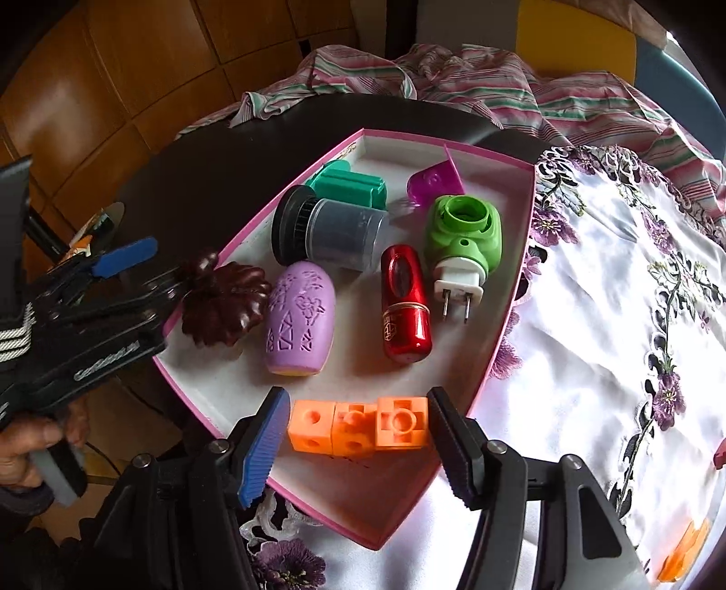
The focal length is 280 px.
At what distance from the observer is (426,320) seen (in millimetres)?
142

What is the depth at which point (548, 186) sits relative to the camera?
0.217 m

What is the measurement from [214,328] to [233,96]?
1.117 m

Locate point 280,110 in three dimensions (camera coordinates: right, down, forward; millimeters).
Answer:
(-158, -426, 444)

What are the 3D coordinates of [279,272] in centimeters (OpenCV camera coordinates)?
(-5.9, -3.4, 20.5)

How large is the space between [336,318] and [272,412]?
0.089 meters

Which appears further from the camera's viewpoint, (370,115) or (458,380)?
(370,115)

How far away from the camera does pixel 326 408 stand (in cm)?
11.8

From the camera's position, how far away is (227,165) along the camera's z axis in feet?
1.182

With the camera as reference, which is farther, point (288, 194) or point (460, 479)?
point (288, 194)

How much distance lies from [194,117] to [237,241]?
95.6 cm

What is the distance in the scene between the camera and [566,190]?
8.39 inches

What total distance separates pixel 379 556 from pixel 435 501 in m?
0.043

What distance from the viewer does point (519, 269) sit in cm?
13.9

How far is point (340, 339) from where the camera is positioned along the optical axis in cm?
16.9

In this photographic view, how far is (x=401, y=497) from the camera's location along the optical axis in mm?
117

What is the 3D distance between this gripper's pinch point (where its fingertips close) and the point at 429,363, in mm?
47

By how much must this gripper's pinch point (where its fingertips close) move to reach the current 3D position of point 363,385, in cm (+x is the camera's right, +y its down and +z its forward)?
(0.3, 0.1, 2.3)

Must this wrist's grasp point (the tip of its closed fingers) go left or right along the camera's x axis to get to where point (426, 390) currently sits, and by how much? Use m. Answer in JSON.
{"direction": "right", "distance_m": 0.037}

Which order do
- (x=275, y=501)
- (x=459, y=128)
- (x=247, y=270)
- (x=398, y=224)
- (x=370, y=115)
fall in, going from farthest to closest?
(x=370, y=115)
(x=459, y=128)
(x=398, y=224)
(x=247, y=270)
(x=275, y=501)

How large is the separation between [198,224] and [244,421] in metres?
0.288

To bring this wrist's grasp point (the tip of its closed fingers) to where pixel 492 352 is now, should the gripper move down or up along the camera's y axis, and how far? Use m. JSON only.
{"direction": "up", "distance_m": 0.020}

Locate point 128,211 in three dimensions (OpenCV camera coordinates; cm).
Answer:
(-47.9, -22.1, 40.5)

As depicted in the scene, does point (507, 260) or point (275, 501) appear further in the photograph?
point (507, 260)

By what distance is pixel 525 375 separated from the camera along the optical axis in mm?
140

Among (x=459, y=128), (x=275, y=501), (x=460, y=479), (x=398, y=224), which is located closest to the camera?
(x=460, y=479)

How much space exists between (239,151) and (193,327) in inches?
14.97
